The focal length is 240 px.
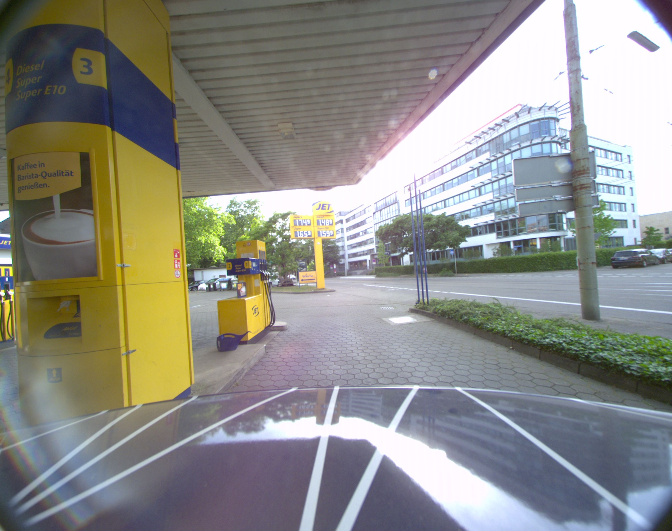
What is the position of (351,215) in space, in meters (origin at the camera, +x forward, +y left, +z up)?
(79.31, -4.73, 17.64)

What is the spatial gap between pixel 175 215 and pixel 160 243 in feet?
1.44

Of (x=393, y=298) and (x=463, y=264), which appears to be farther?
(x=463, y=264)

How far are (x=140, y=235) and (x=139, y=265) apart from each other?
0.98 ft

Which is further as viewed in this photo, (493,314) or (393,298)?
(393,298)

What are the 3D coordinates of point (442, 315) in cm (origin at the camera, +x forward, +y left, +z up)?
(649, -291, -132)

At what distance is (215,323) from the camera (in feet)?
15.0

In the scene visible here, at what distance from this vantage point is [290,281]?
29.1 m

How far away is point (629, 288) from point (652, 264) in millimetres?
18461

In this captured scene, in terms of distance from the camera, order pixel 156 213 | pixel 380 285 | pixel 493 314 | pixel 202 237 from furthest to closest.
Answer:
pixel 202 237 → pixel 380 285 → pixel 493 314 → pixel 156 213

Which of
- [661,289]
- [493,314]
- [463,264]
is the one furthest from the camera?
[463,264]

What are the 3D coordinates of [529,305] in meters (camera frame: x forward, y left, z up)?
(9.36, -7.60, -1.49)

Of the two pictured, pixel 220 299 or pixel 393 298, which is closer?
pixel 393 298

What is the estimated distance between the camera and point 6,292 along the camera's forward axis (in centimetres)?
180

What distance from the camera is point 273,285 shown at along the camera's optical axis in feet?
98.0

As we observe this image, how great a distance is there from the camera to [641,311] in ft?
24.2

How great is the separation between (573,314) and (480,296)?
4759 millimetres

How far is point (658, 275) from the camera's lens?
1543cm

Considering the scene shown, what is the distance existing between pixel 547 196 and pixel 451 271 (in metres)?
26.0

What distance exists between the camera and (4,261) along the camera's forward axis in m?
1.74

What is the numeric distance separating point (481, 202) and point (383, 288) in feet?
90.5

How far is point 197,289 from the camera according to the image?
1180 inches

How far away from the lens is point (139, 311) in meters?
2.16
